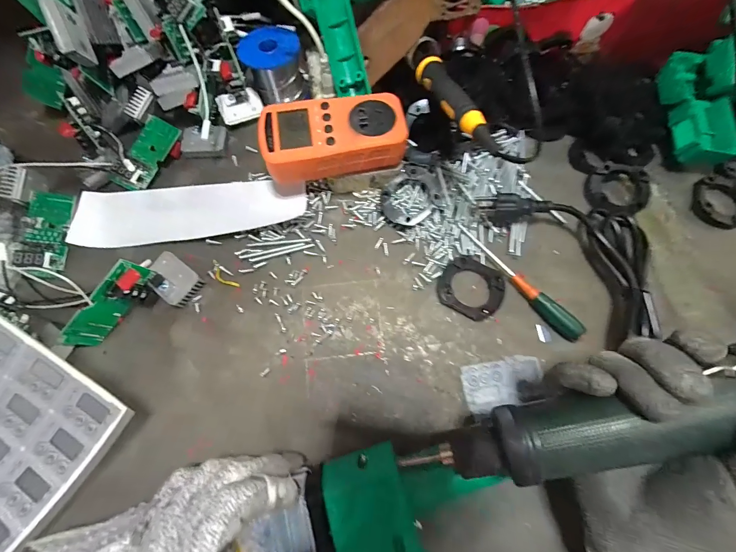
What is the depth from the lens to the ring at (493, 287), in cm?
29.5
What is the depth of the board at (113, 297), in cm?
26.6
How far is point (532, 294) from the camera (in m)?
0.287
